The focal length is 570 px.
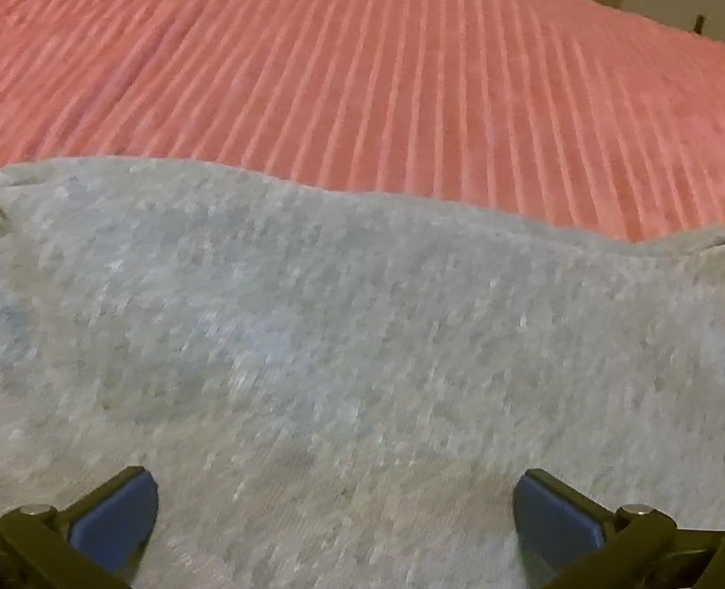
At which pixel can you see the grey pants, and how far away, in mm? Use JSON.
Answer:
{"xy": [334, 354], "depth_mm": 159}

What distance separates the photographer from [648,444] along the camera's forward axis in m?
0.15

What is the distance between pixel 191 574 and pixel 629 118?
32.1 centimetres

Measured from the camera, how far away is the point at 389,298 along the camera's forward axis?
171 mm

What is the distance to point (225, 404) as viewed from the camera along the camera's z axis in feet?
0.47

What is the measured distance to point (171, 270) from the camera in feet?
0.55

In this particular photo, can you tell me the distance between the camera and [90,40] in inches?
12.93

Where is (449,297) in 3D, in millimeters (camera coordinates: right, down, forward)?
(27, 1, 173)

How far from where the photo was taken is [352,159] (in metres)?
0.25

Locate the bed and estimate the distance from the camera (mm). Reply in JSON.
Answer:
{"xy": [257, 50], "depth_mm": 319}

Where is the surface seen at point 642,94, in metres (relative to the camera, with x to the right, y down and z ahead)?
(0.184, -0.135, 0.324)

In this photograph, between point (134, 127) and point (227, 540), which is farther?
point (134, 127)

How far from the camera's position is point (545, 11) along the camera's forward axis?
39.3 centimetres

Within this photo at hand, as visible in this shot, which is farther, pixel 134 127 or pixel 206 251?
pixel 134 127

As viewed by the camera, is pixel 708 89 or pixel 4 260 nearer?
pixel 4 260

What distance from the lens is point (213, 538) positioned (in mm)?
119

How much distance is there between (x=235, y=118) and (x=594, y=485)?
0.23 meters

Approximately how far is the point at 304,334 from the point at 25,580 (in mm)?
104

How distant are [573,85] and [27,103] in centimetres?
32.9
